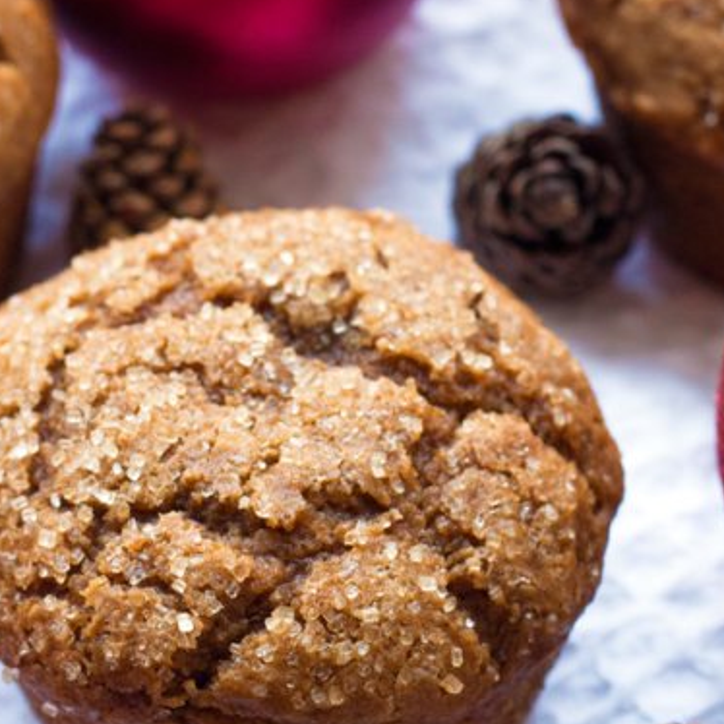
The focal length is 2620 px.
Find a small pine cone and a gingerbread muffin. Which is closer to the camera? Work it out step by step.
Small pine cone: at (548, 206), depth ≈ 33.8 cm
Gingerbread muffin: at (273, 519), depth ≈ 27.5 cm
Depths: 27.5 < 33.8
Closer to the camera: gingerbread muffin
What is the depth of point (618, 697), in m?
0.313
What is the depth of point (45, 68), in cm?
33.7
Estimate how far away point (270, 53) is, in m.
0.355
